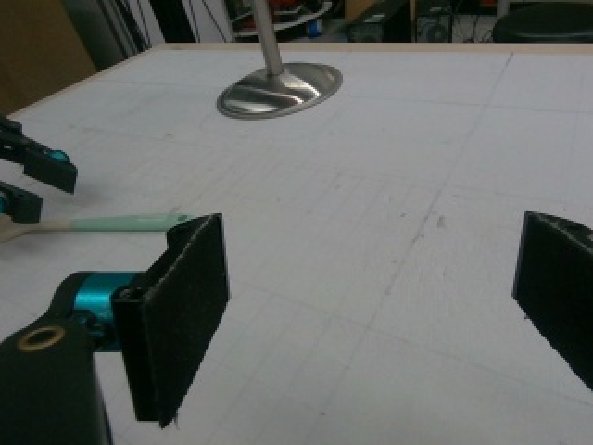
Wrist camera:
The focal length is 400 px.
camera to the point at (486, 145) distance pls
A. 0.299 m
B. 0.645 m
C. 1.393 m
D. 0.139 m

A.

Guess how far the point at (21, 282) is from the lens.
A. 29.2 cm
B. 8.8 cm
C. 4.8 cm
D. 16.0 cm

A.

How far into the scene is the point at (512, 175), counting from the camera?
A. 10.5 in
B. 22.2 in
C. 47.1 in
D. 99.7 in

A.

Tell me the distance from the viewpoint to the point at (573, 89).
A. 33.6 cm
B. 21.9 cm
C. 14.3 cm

A.

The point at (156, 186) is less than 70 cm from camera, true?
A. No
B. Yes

B.

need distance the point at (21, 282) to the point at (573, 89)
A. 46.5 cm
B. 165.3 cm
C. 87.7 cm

A.

